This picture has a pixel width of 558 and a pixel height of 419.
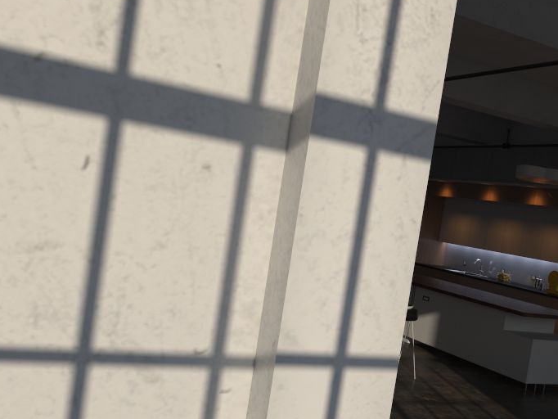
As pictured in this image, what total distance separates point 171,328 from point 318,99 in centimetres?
73

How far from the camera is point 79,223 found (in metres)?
1.85

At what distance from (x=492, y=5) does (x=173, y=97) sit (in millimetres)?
4469

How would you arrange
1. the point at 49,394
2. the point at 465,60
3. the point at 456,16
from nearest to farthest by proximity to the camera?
1. the point at 49,394
2. the point at 456,16
3. the point at 465,60

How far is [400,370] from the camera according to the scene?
879cm

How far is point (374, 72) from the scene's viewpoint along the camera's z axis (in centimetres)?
201

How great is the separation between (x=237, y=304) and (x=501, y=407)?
637cm

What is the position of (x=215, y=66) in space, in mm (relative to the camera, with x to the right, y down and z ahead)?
(-165, -376, 1968)

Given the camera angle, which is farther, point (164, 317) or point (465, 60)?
point (465, 60)

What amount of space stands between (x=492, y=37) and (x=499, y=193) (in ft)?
22.5

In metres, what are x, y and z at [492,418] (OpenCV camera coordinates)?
(2.14, 2.11, 7.04)

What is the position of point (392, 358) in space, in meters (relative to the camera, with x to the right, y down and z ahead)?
(0.33, 0.44, 2.10)

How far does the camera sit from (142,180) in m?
1.91

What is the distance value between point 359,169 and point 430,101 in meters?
0.31

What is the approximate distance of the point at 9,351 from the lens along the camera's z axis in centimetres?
181

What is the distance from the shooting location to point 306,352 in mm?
1983

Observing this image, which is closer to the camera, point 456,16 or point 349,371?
point 349,371

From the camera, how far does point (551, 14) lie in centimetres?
597

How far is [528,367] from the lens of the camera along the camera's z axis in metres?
8.48

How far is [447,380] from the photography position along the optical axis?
8540 mm

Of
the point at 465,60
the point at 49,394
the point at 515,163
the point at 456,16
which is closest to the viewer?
the point at 49,394

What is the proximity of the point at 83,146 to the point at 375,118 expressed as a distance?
2.53 feet

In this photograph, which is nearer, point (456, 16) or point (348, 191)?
point (348, 191)
